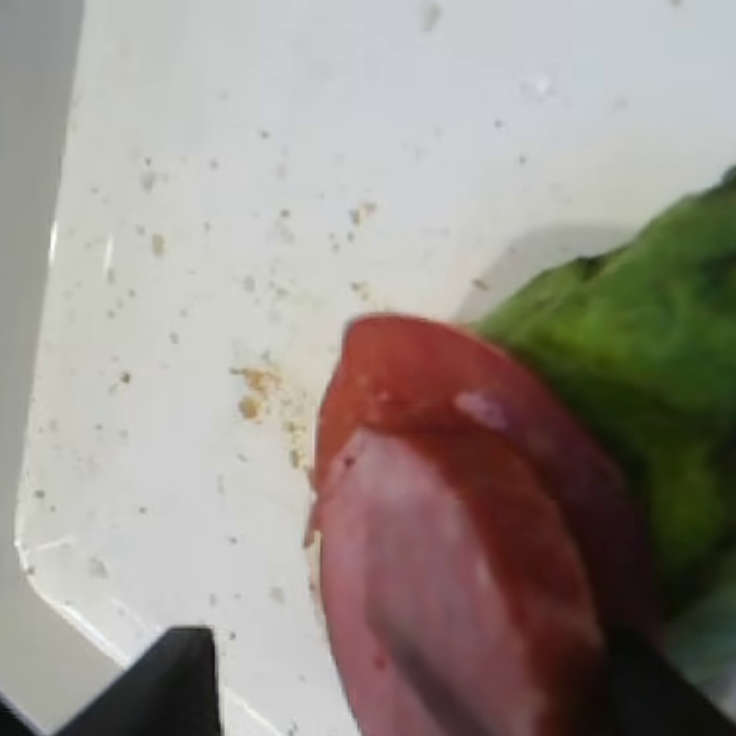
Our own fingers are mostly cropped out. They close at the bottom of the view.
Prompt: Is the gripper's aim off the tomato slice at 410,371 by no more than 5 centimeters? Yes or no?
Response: yes

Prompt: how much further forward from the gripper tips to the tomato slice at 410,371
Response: about 3.2 centimeters

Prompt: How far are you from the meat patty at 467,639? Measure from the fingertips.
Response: about 1.5 centimeters

